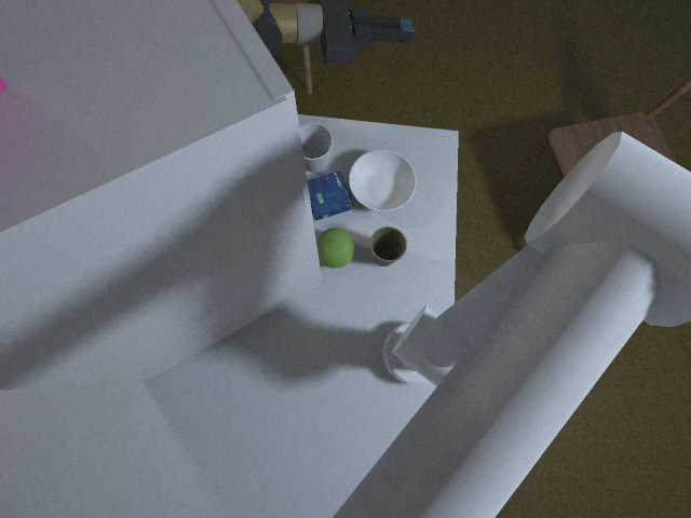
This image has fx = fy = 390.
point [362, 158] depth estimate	82.1 cm.
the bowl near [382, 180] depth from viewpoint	84.5 cm.
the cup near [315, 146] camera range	85.4 cm.
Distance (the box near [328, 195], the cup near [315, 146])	13.1 cm.
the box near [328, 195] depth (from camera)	80.4 cm.
